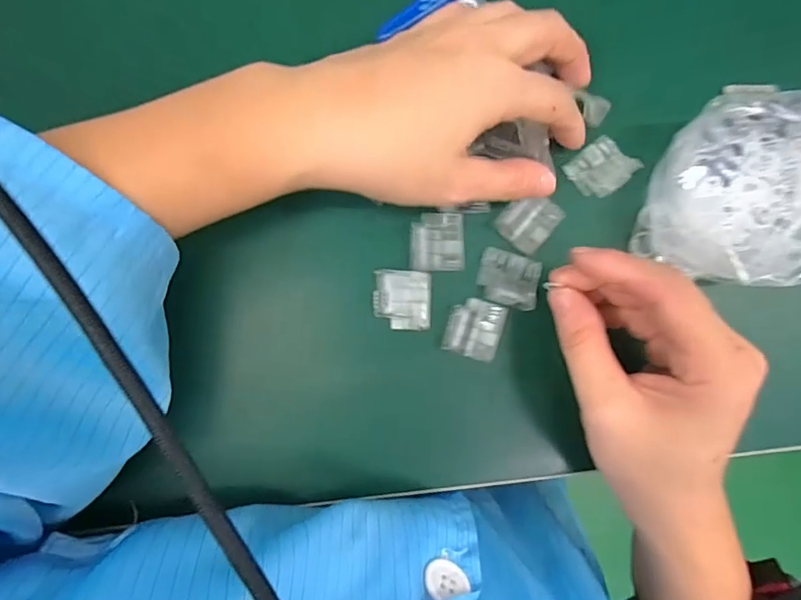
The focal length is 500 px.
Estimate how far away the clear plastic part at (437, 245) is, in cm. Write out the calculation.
Edge pixels: (438, 212), (438, 271)
Physical size ≈ 2.9 cm
Size in pixels = 271 − 212 = 59 px
Depth = focal length × physical size / size in pixels = 500 × 2.9 / 59 = 24.6 cm
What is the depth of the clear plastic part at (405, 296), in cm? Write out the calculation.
Edge pixels: (400, 270), (400, 330)
Physical size ≈ 2.9 cm
Size in pixels = 330 − 270 = 60 px
Depth = focal length × physical size / size in pixels = 500 × 2.9 / 60 = 24.2 cm
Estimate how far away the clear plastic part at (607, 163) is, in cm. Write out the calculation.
Edge pixels: (577, 189), (620, 150)
Physical size ≈ 3.0 cm
Size in pixels = √((620 − 577)² + (189 − 150)²) = 58 px
Depth = focal length × physical size / size in pixels = 500 × 3.0 / 58 = 25.9 cm
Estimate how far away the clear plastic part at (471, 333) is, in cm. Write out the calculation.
Edge pixels: (483, 300), (465, 357)
Physical size ≈ 2.9 cm
Size in pixels = √((483 − 465)² + (357 − 300)²) = 60 px
Depth = focal length × physical size / size in pixels = 500 × 2.9 / 60 = 24.2 cm
